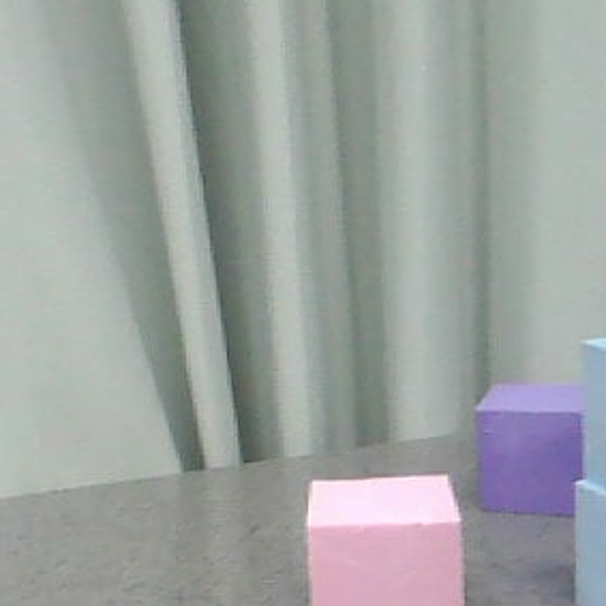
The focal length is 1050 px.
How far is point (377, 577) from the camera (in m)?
0.43
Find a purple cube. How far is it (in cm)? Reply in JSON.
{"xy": [527, 425], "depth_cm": 56.8}
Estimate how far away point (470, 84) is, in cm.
71.9
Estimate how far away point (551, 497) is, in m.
0.57
